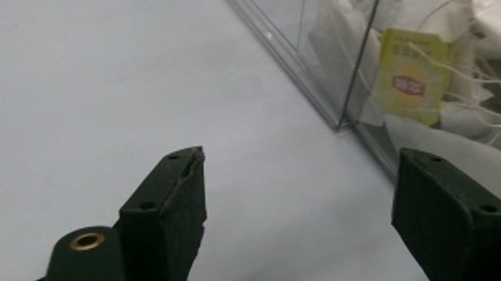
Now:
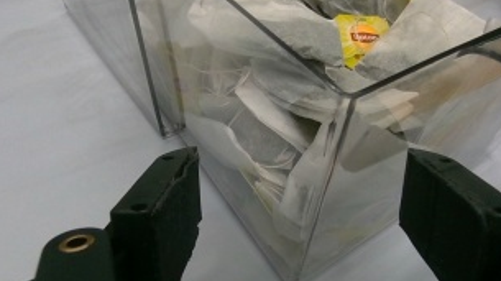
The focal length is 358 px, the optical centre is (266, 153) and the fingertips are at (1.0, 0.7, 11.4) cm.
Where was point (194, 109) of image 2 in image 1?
[426, 117]
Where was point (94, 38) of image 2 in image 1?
[239, 2]
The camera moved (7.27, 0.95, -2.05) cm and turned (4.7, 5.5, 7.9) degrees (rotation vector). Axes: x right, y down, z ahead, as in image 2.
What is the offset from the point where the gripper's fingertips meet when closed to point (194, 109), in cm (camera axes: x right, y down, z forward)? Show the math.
Same point in image 1: (426, 117)
Lens distortion: small
With the camera's turn undone = (426, 117) rotated by (-4.7, -5.5, -7.9) degrees = (381, 129)
Parallax in x = 381 - 194 = 187 px
Pixels from centre = 381 - 266 = 115 px
Depth = (focal length * move right - pixels from centre * move ahead) / parallax = (358 * 7.27 - 115 * (-2.05)) / 187 = (2602.66 - (-235.75)) / 187 = 2838.41 / 187 = 15.2 cm
Right of the camera = (x - centre x) * depth / focal length = (194 - 266) * 15.2 / 358 = -3.1 cm
Down from the camera = (y - centre y) * depth / focal length = (109 - 153) * 15.2 / 358 = -1.9 cm
From the fingertips = (right, down, depth) - fingertips = (-3.1, -1.9, 15.2) - (1.0, 0.7, 11.4) = (-4.1, -2.6, 3.8) cm
Is that point where the fingertips would close? no
